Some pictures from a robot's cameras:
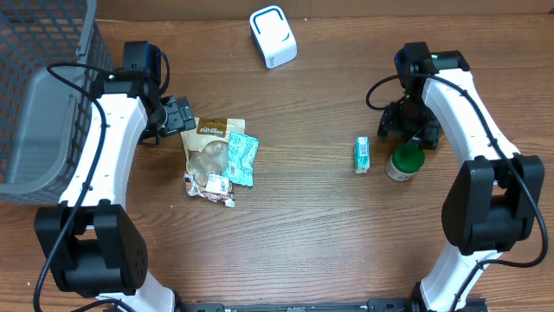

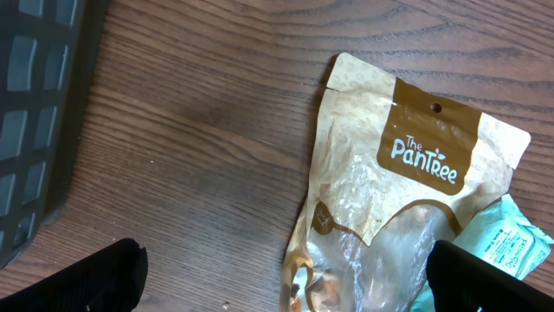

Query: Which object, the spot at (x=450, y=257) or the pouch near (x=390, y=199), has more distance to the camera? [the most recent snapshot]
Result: the pouch near (x=390, y=199)
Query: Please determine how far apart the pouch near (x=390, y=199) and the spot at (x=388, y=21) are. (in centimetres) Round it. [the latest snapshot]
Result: 12 cm
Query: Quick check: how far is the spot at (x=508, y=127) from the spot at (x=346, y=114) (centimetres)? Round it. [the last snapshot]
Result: 13 cm
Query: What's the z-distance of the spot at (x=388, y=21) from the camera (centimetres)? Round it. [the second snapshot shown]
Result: 19 cm
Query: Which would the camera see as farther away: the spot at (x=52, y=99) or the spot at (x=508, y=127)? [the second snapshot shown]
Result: the spot at (x=508, y=127)
